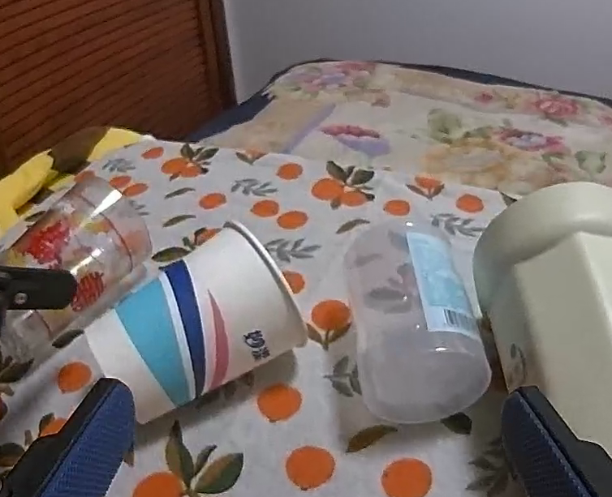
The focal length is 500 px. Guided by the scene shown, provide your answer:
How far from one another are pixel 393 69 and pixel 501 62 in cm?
87.1

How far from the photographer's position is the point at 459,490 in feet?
0.60

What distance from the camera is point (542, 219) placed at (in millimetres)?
190

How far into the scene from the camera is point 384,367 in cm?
19.4

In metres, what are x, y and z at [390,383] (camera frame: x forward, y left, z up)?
(0.196, -0.034, -0.055)

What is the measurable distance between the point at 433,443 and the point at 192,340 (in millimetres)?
113

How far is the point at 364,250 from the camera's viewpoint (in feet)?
0.77

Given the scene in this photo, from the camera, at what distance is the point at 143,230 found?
0.944 ft

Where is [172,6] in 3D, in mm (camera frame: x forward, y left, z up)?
(1041, 314, 566)

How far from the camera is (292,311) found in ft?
0.69

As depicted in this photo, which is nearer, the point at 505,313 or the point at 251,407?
the point at 505,313

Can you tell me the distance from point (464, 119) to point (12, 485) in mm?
1136

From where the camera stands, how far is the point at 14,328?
23.1 centimetres

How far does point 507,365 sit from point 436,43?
202.6cm

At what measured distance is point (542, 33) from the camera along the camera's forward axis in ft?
5.65

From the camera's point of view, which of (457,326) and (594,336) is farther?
(457,326)

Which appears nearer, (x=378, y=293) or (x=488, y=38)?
(x=378, y=293)
